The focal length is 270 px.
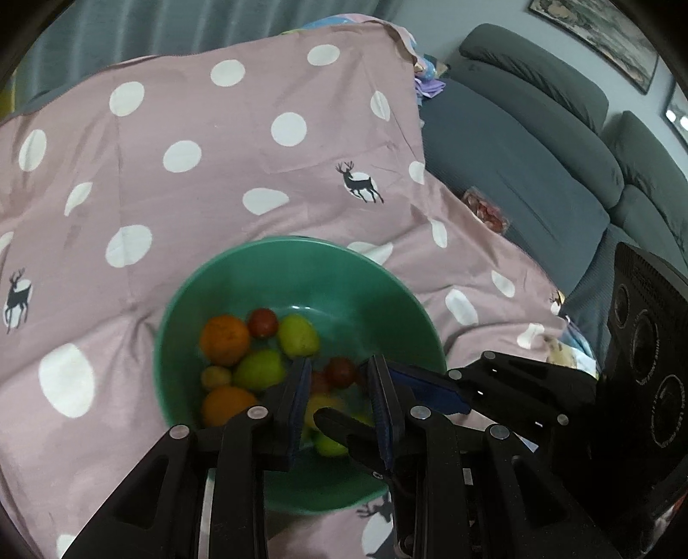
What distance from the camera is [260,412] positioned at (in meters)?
0.078

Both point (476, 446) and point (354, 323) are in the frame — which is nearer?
point (476, 446)

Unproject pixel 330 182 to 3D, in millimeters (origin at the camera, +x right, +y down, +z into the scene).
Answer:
(-20, -199, 445)

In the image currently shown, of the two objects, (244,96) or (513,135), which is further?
(513,135)

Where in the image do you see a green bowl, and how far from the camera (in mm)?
(301, 247), 224 mm

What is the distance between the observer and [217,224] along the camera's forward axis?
303 millimetres

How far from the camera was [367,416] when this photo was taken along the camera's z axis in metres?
0.209

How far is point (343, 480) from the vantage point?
14.8cm

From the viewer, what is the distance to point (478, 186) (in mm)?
511

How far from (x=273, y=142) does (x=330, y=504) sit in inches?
20.04

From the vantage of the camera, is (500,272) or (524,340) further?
(500,272)

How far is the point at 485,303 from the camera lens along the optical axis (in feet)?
1.309

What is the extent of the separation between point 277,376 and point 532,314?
510 millimetres

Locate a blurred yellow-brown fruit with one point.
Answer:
(320, 402)

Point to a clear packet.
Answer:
(486, 210)

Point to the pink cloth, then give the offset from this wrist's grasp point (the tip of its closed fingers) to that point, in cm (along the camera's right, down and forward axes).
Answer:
(193, 107), offset (-26.2, -36.4, 19.6)

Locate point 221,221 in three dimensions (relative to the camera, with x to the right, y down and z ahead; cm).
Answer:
(-15.5, -9.3, 30.8)

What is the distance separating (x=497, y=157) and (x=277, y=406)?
699 mm

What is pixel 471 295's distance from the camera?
394 mm

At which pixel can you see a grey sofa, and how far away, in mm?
[515, 142], 504 mm

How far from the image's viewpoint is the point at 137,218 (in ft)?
0.868

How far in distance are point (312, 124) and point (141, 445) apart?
1.752ft
